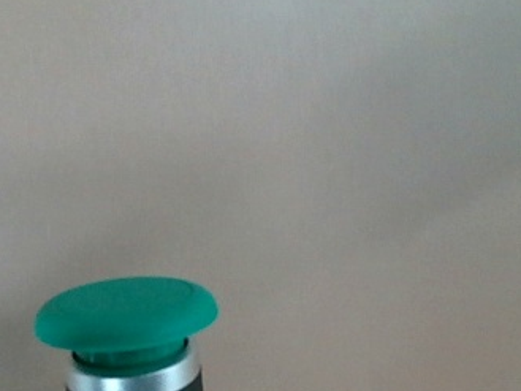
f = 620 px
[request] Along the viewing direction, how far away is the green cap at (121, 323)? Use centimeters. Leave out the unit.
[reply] 12.6
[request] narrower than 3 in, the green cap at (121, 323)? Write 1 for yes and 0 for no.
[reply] 1
